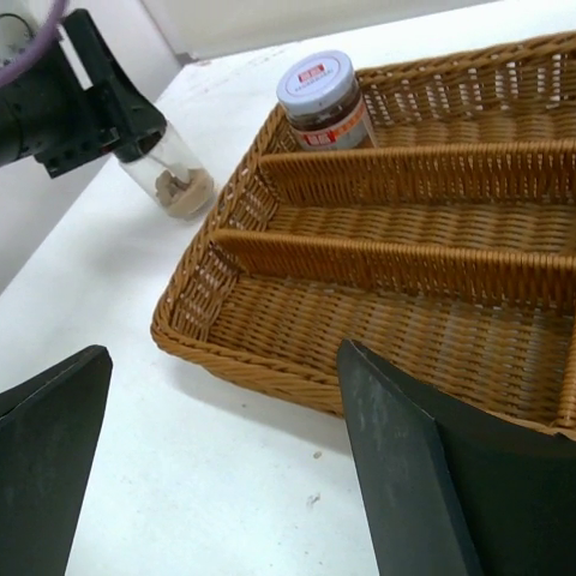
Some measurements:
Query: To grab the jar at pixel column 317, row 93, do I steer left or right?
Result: Right.
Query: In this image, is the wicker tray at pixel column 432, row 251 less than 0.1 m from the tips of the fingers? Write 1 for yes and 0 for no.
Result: 0
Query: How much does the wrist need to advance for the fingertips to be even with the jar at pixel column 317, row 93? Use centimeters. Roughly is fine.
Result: Approximately 26 cm.
